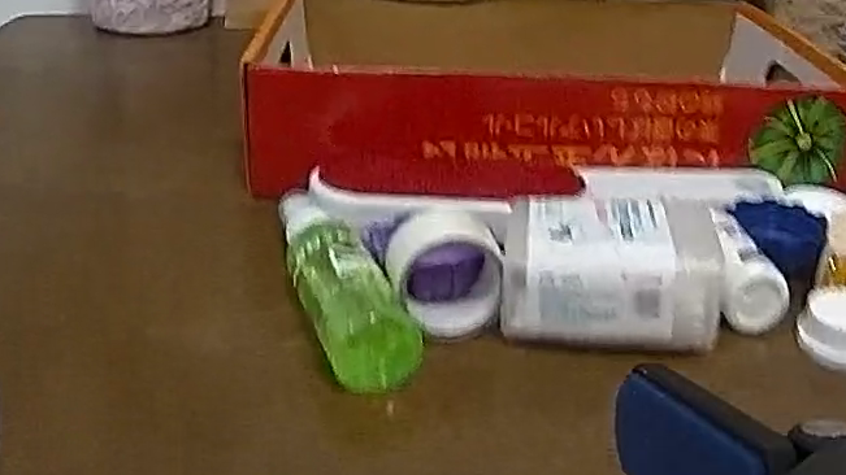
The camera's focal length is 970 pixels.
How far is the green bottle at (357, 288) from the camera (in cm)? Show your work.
Real size ~ 3.4 cm
Opposite edges: (304, 315), (386, 274)
Size in pixels = sqrt((386 - 304)**2 + (315 - 274)**2) = 92 px
Distance from the camera = focal length * real size / size in pixels = 970 * 3.4 / 92 = 35.8 cm
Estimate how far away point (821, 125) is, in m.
0.455
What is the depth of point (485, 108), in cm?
46.0
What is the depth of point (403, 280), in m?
0.360
